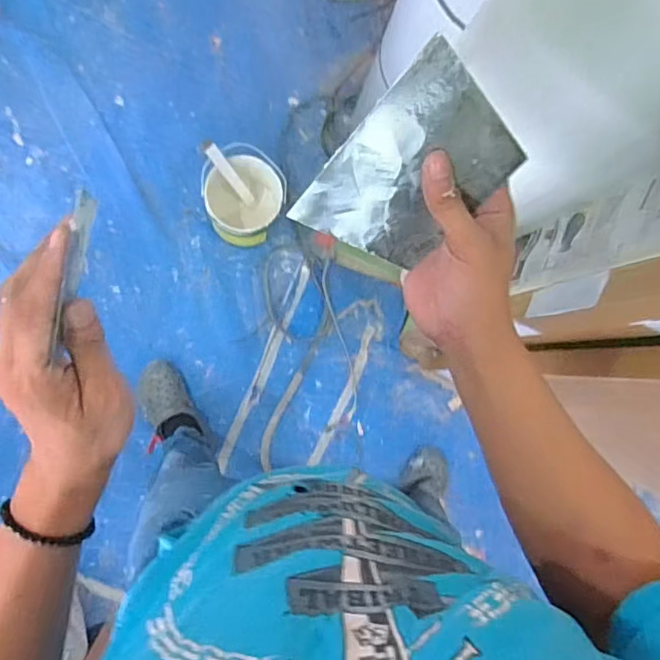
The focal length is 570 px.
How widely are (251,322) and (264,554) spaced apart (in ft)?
3.75

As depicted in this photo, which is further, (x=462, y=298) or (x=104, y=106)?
(x=104, y=106)

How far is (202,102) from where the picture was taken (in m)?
1.46

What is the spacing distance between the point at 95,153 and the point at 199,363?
0.58 meters

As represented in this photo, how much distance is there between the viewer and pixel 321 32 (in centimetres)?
148.4

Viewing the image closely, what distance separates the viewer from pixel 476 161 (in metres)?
0.37

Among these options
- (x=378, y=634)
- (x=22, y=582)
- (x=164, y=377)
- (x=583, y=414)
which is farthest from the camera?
(x=583, y=414)

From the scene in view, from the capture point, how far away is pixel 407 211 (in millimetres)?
394

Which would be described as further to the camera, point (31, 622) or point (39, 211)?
point (39, 211)

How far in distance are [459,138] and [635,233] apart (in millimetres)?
337

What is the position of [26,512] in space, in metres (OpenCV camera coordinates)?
(-0.191, 0.115, 0.361)

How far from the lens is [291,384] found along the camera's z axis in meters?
1.46

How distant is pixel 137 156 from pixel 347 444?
897 mm

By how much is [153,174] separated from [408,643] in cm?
138.2

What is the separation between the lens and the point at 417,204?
389 mm

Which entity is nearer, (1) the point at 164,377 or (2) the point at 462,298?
(2) the point at 462,298

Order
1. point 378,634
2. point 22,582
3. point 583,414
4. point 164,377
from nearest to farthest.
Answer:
point 378,634
point 22,582
point 164,377
point 583,414

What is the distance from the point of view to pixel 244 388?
1.45 m

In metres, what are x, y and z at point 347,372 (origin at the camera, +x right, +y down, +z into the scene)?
(0.045, 0.110, 1.473)

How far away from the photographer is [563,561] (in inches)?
15.65

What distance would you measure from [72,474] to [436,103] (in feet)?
1.05

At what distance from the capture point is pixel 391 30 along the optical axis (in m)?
1.02

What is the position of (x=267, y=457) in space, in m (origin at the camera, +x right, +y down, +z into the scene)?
(-0.157, 0.318, 1.432)
